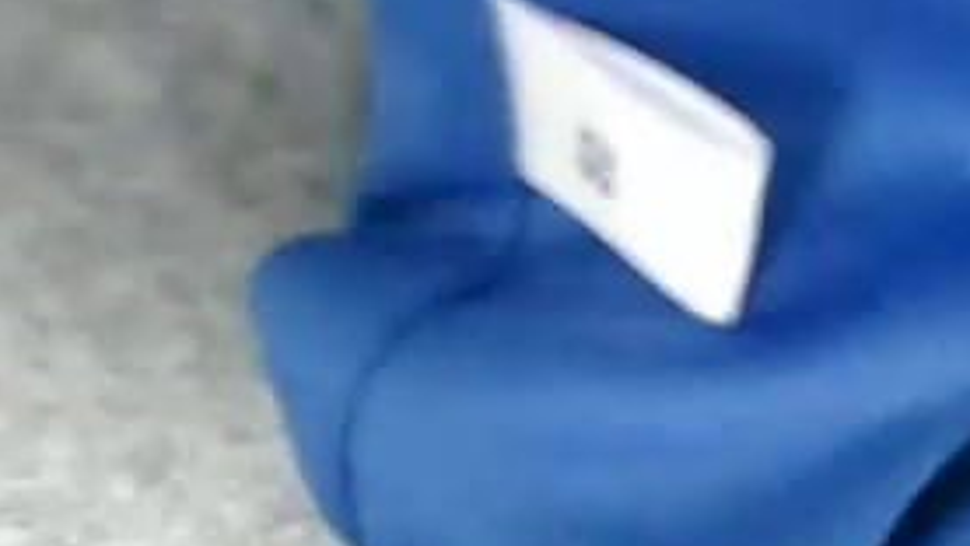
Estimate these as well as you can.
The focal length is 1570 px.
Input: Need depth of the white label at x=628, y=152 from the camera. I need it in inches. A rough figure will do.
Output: 3 in
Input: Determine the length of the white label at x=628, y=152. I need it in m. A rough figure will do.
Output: 0.02 m
